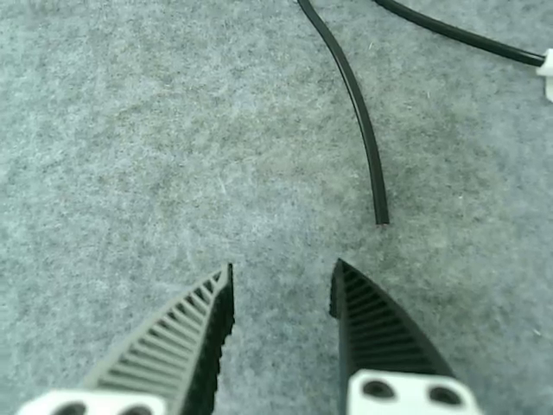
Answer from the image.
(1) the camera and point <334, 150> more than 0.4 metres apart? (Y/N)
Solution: N
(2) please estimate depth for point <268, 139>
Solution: approx. 0.181 metres
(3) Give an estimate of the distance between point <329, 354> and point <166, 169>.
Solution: approx. 0.106 metres
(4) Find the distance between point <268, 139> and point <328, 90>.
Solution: approx. 0.039 metres
